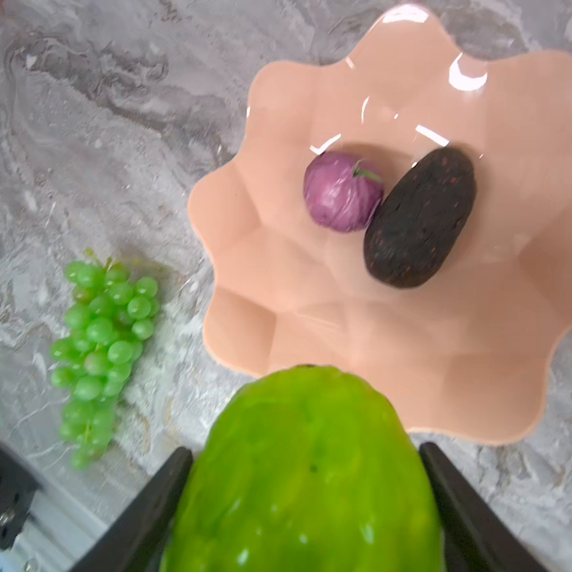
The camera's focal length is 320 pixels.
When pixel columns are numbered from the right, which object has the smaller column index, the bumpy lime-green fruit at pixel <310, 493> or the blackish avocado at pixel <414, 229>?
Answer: the blackish avocado
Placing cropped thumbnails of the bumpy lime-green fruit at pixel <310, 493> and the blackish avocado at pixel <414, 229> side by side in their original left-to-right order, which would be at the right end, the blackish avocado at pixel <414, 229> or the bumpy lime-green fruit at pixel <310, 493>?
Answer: the blackish avocado
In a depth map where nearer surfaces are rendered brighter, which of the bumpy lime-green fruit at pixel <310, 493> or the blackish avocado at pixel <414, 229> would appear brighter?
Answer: the bumpy lime-green fruit
